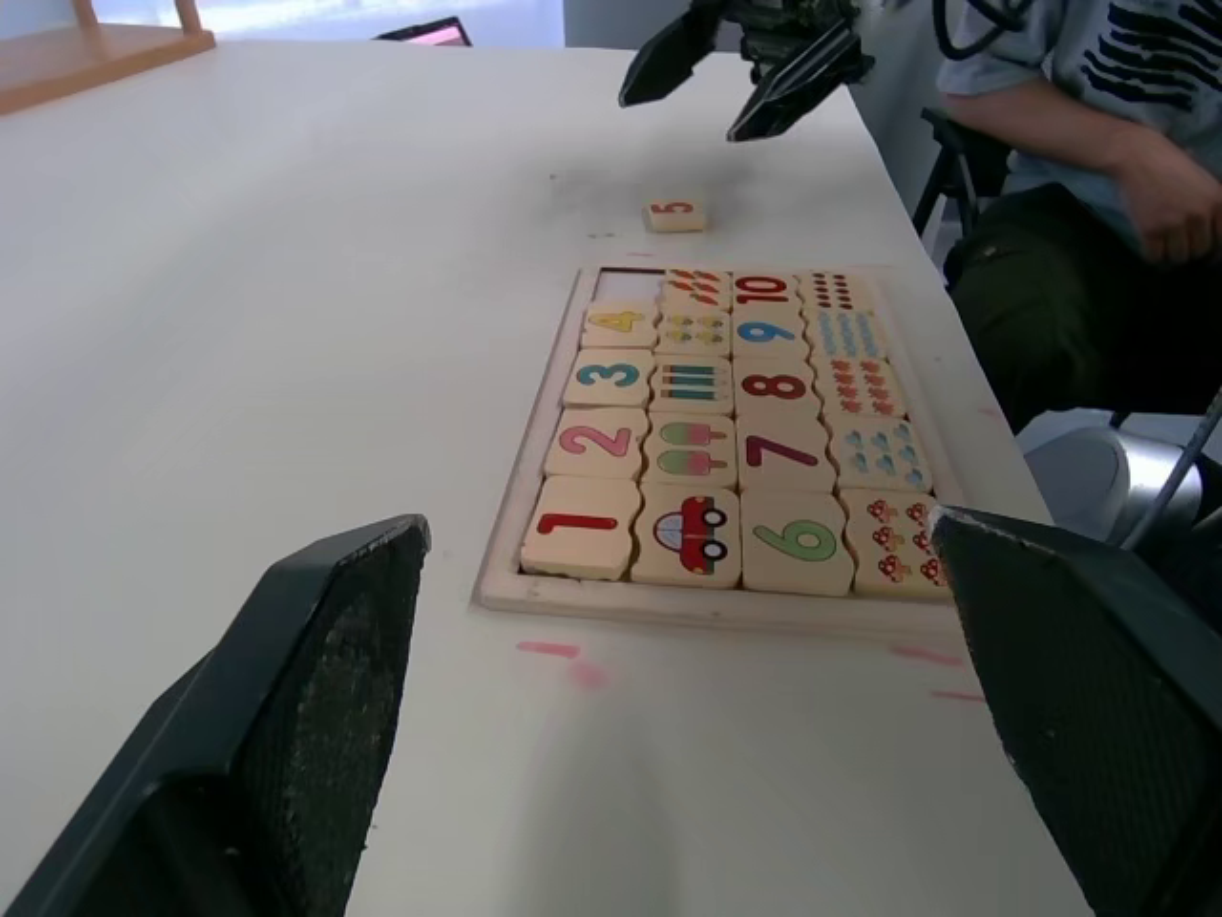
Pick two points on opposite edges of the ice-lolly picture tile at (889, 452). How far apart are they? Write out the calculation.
Physical size ≈ 2.9 cm
Edges: (829, 449), (923, 454)
Size in pixels = √((923 - 829)² + (454 - 449)²) = 94 px
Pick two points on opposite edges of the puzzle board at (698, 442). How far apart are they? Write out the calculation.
Physical size ≈ 13.2 cm
Edges: (526, 430), (947, 460)
Size in pixels = √((947 - 526)² + (460 - 430)²) = 422 px
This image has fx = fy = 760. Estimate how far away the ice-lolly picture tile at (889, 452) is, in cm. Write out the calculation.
Distance from the camera = focal length × physical size / size in pixels = 760 × 2.9 / 94 = 23.4 cm
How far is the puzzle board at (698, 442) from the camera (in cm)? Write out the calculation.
Distance from the camera = focal length × physical size / size in pixels = 760 × 13.2 / 422 = 23.8 cm
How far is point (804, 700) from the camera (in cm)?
16.8
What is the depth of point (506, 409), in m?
0.25
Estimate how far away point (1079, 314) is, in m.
0.82
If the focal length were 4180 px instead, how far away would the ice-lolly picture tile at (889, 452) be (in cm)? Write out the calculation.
Distance from the camera = focal length × physical size / size in pixels = 4180 × 2.9 / 94 = 129.0 cm
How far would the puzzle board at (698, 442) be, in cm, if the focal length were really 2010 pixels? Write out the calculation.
Distance from the camera = focal length × physical size / size in pixels = 2010 × 13.2 / 422 = 62.9 cm
